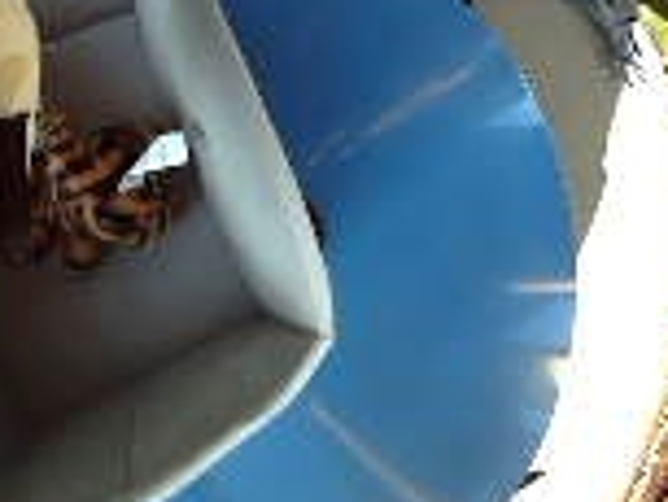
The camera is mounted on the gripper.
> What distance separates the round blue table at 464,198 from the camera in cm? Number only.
39.4
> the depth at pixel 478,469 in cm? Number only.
37.1
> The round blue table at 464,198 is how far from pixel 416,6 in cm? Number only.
30.0
